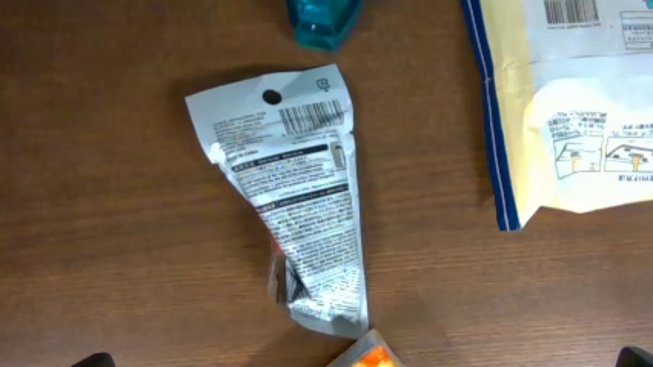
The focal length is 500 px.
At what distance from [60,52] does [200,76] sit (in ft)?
0.235

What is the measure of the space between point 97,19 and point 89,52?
1.8 cm

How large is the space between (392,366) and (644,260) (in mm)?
155

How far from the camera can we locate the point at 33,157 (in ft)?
0.880

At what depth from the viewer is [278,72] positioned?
0.259 meters

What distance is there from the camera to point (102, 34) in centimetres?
27.0

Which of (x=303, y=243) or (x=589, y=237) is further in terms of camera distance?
(x=589, y=237)

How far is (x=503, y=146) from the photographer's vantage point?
0.243 metres

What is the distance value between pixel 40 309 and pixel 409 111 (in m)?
0.217

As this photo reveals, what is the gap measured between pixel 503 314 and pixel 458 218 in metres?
0.058

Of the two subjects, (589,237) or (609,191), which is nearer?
(609,191)

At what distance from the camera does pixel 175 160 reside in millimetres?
267

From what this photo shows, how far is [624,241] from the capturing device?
262 mm

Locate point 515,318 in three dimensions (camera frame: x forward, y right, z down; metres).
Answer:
(0.262, 0.103, 0.074)

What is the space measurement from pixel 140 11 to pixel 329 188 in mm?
136

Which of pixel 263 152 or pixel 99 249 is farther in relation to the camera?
pixel 99 249

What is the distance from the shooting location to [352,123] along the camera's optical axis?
264mm

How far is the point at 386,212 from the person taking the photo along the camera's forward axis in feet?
0.868

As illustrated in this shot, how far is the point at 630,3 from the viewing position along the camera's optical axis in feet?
0.768

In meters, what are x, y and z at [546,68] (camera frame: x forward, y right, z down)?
(0.236, 0.107, -0.056)

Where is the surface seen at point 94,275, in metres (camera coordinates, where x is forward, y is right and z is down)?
(0.266, -0.119, 0.048)
